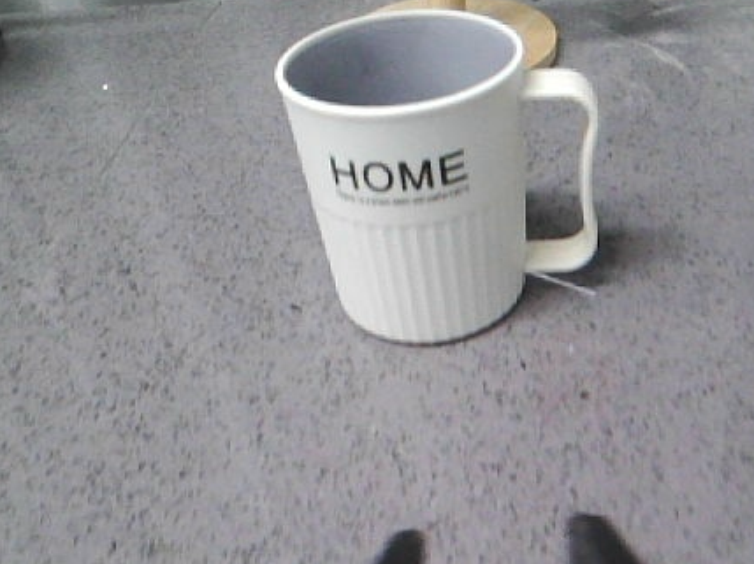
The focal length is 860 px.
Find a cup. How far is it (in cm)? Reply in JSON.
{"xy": [385, 178], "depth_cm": 28.0}
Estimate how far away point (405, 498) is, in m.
0.276
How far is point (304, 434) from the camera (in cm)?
30.0
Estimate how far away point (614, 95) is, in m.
0.482
